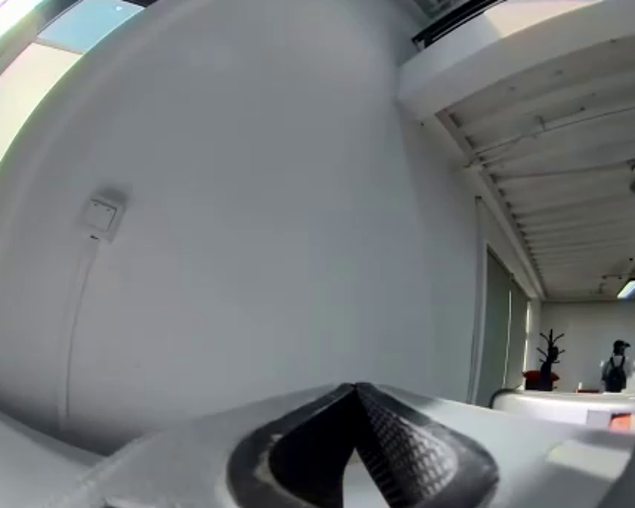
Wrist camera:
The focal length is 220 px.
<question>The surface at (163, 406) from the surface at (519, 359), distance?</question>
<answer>A string stretched from the surface at (163, 406) to the surface at (519, 359) would measure 4658 mm.</answer>
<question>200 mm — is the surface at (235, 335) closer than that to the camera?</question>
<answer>no</answer>
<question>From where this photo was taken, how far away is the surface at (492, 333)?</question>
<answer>The depth of the surface at (492, 333) is 1887 mm.</answer>
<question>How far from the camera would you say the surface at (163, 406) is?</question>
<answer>The distance between the lens and the surface at (163, 406) is 410 mm.</answer>
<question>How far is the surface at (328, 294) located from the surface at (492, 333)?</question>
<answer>The actual distance between the surface at (328, 294) and the surface at (492, 333) is close to 2338 mm.</answer>
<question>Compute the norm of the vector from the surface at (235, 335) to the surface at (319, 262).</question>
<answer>The distance separating the surface at (235, 335) and the surface at (319, 262) is roughly 326 mm.</answer>
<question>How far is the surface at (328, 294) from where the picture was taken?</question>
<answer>Relative to the camera, the surface at (328, 294) sits at a depth of 696 mm.</answer>
